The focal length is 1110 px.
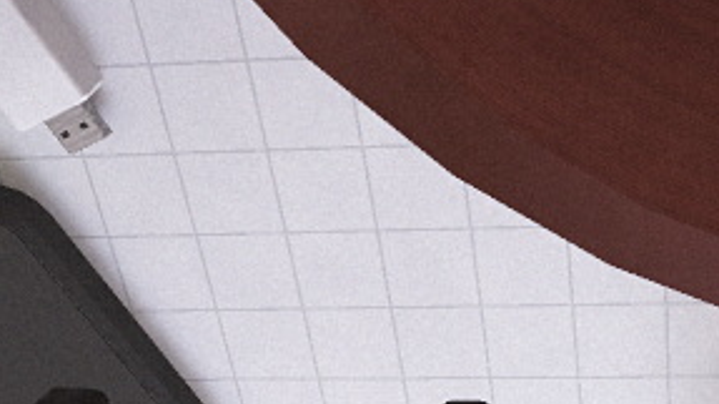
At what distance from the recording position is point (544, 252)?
0.175 metres

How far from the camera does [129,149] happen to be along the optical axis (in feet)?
0.597

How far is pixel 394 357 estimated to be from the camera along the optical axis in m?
0.193

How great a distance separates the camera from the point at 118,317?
0.195 m

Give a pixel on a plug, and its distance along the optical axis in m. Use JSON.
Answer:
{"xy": [6, 31], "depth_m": 0.167}

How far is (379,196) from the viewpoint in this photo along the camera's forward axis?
17.7cm

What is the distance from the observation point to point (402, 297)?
186 millimetres

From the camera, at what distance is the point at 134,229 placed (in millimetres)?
190
